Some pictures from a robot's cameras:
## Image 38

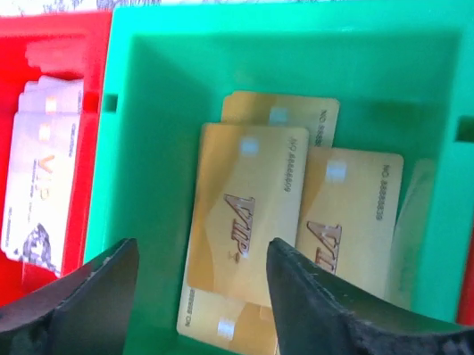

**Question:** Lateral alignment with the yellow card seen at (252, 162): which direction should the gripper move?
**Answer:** right

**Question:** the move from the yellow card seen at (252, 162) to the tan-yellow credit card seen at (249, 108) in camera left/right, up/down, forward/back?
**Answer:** left by 0.000 m; up by 0.028 m; forward by 0.006 m

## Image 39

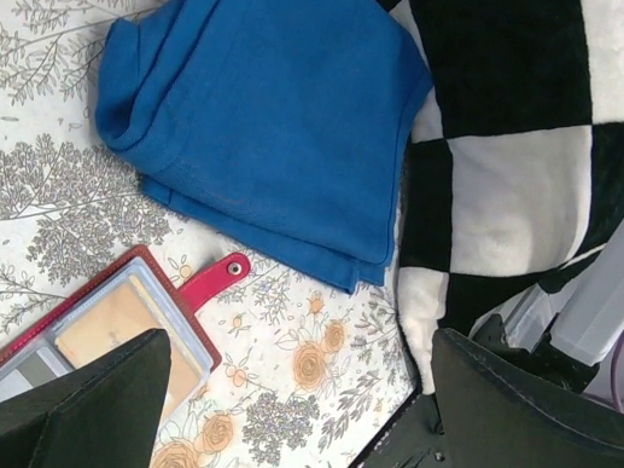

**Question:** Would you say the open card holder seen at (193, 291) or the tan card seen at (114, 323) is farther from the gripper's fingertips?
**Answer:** the open card holder

